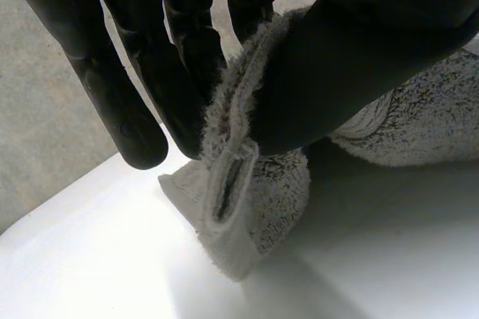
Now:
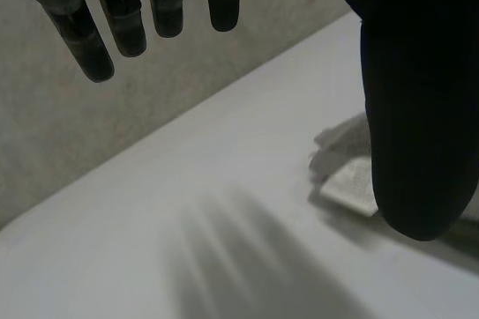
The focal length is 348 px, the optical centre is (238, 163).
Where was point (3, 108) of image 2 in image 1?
out of view
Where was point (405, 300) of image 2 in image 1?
[412, 269]
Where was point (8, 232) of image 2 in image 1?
[9, 235]
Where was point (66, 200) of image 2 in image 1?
[66, 201]
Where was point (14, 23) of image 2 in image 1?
[6, 26]
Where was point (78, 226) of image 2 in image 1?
[81, 225]
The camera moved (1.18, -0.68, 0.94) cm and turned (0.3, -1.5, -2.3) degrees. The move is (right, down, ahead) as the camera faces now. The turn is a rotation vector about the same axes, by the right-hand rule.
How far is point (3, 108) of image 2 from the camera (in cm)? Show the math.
Same point in image 1: out of view, so can't triangulate
Estimated depth ≈ 59.3 cm
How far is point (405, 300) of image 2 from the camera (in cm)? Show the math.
Same point in image 1: (412, 269)
Lens distortion: small
Corrected for the turn = (412, 269) rotated by (-0.3, 1.5, 2.3) degrees = (419, 280)
Disparity in y = 280 - 300 = -20 px
Pixels from centre = 280 - 163 = 117 px
Depth = (focal length × move down - pixels from centre × move ahead) / disparity = (348 × (-0.68) - 117 × 0.94) / (-20) = (-236.64 - 109.98) / (-20) = -346.62 / (-20) = 17.3 cm
